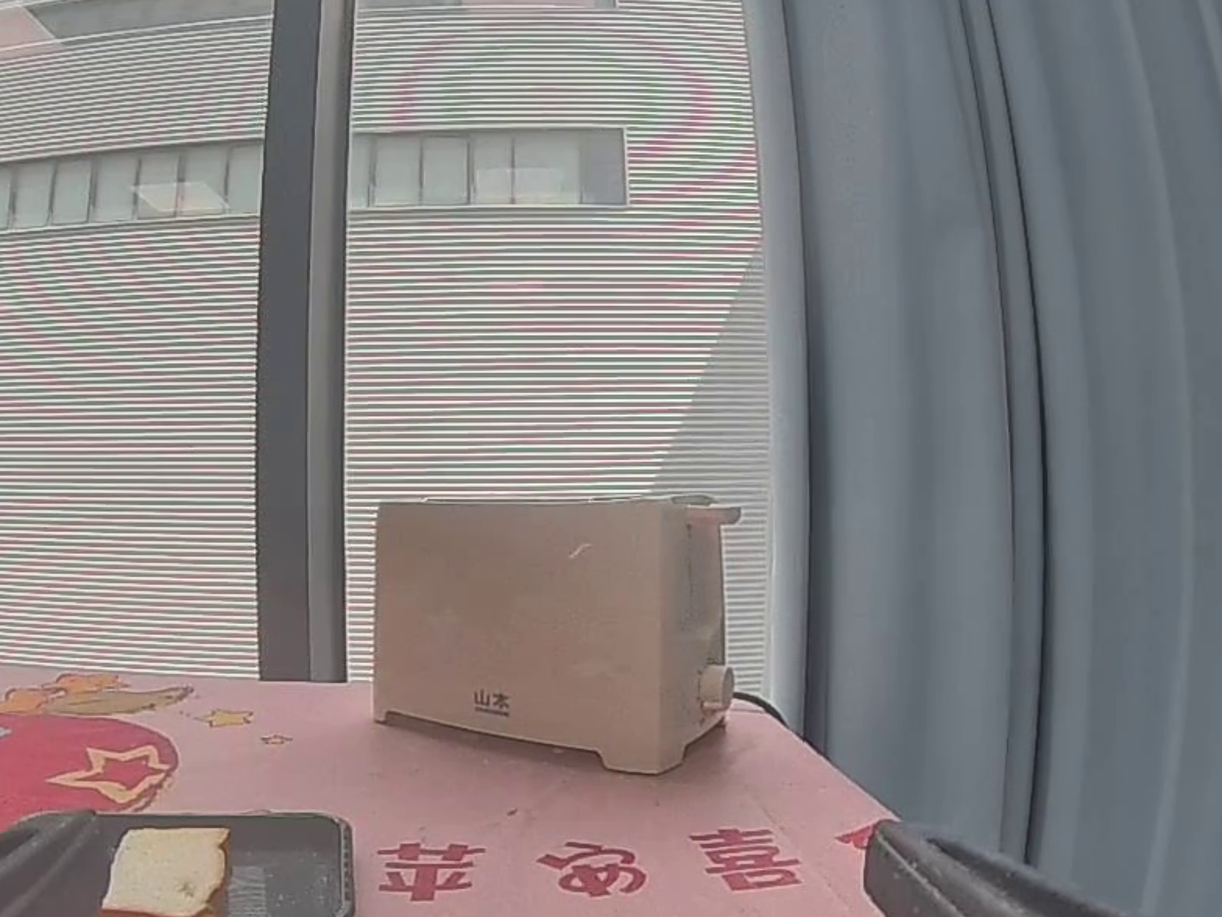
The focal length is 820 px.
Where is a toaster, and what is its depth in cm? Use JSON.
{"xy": [529, 619], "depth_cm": 49.8}
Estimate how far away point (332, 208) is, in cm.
100.8
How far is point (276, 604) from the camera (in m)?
0.944
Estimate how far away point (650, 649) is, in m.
0.458
